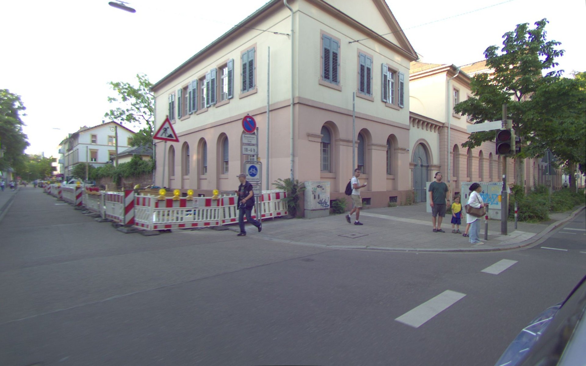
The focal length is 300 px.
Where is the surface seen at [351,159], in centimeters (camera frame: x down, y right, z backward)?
(-92, 290, -1418)

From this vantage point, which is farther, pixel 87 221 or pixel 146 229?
pixel 87 221

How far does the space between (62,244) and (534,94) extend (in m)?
17.2

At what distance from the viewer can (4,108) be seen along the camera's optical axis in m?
46.5

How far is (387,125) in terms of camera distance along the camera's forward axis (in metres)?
16.3

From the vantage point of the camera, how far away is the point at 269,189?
13296 mm

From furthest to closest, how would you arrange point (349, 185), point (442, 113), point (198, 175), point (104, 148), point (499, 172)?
point (104, 148) → point (499, 172) → point (442, 113) → point (198, 175) → point (349, 185)

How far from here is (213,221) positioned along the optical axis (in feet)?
32.1

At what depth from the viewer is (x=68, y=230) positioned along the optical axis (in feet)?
30.9

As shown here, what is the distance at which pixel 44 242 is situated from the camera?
7538mm

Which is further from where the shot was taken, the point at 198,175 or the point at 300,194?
the point at 198,175

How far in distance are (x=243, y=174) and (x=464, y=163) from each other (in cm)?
2165

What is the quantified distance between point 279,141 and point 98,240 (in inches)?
291

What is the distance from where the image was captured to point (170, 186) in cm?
2250

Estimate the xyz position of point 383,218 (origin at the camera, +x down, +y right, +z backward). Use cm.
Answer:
(146, 369, -1189)

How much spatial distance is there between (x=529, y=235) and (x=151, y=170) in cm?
2402

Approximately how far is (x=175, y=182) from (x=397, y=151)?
14.9 meters

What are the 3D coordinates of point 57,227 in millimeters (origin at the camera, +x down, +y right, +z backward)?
(1512, -7508, -9835)

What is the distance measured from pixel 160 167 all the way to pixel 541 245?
74.9 ft

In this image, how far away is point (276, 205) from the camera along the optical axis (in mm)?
12861

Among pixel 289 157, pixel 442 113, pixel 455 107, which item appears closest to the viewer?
pixel 289 157

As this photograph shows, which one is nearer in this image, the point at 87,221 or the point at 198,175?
the point at 87,221

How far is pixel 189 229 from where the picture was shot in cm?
960
